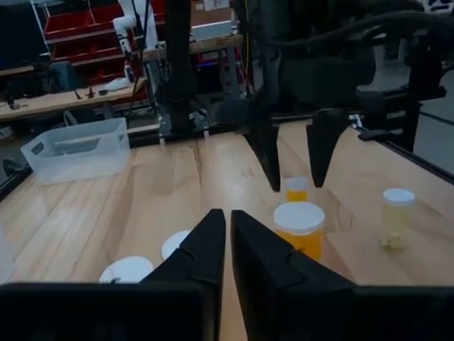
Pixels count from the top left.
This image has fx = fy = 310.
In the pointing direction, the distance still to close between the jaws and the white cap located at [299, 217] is 15.9cm.
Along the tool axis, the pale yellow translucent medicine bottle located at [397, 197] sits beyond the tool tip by 17.7cm.
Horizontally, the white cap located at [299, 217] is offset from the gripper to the right.
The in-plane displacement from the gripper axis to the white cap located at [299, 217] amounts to 7.8cm to the right and 8.1cm down.
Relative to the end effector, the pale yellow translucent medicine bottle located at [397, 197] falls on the right.
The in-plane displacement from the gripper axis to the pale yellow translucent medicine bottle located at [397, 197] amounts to 18.0cm to the right and 6.9cm down.
